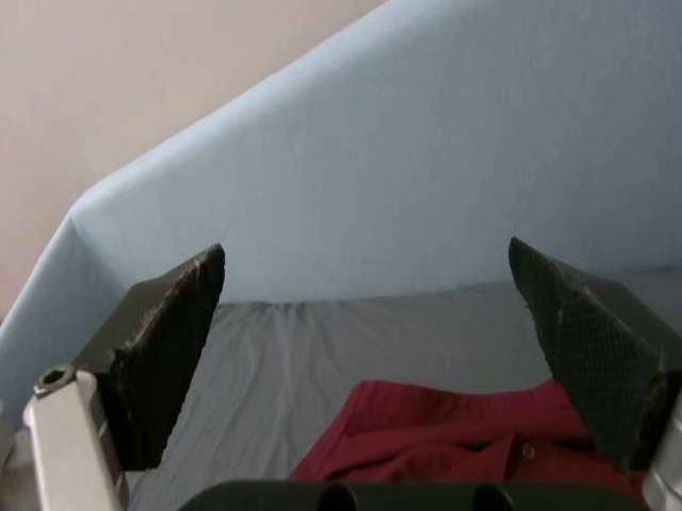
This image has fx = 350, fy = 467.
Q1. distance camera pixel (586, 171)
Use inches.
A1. ~18.5 in.

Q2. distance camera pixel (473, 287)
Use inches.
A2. ~24.5 in.

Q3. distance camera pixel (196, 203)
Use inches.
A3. ~34.6 in.

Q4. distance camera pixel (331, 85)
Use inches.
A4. ~23.1 in.

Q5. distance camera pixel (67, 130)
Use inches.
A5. ~46.0 in.

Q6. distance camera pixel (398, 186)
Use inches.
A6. ~23.9 in.

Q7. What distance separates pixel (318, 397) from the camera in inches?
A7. ~22.1 in.

